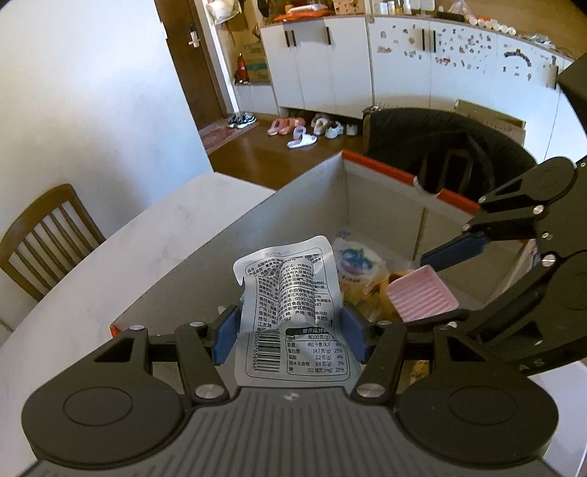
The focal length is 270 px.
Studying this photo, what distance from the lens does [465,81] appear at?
3.707 ft

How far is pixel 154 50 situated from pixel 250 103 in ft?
6.248

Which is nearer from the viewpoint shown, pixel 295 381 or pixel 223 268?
pixel 295 381

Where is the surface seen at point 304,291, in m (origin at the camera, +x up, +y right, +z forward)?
(-0.026, 0.007, 0.149)

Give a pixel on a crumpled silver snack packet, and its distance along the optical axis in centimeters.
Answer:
(290,305), 14.1 centimeters

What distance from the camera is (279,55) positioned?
1875 millimetres

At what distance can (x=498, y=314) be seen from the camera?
0.317 feet

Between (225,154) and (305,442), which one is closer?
(305,442)

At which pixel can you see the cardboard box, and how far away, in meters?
[301, 191], 0.266 meters

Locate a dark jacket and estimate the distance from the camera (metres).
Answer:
(440, 143), 0.491 metres

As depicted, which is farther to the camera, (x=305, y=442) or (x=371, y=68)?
(x=371, y=68)

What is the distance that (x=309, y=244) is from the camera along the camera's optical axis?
0.599 feet

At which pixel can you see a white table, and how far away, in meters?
[110, 264], 0.384 meters

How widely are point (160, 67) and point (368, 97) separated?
54.82 inches

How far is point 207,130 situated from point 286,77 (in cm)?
109.7

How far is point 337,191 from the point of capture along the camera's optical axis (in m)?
0.303

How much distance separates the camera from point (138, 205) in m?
1.062

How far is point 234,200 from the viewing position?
1.441 feet

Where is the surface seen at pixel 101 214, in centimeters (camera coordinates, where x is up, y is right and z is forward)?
(12.3, -79.3, 93.4)

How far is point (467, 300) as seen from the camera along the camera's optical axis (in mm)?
245

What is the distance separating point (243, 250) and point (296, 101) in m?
2.270
